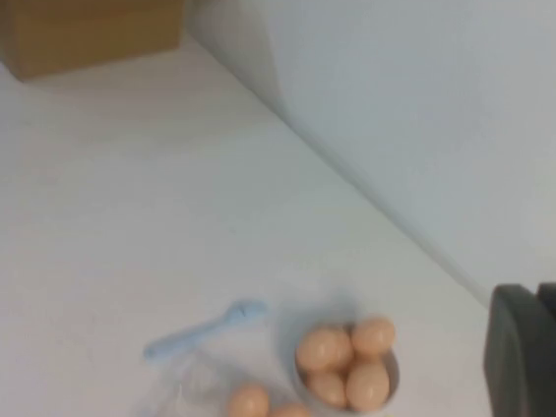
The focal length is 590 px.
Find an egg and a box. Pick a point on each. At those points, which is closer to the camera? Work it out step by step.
Egg: pixel (248, 407), depth ≈ 59.6 cm
Box: pixel (66, 20), depth ≈ 92.0 cm
Compare the depths: 59.6 < 92.0
Closer to the camera: egg
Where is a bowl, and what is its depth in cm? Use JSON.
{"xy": [336, 413], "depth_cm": 61.8}
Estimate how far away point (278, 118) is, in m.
1.026
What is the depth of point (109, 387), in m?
0.620
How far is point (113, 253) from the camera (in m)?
0.745
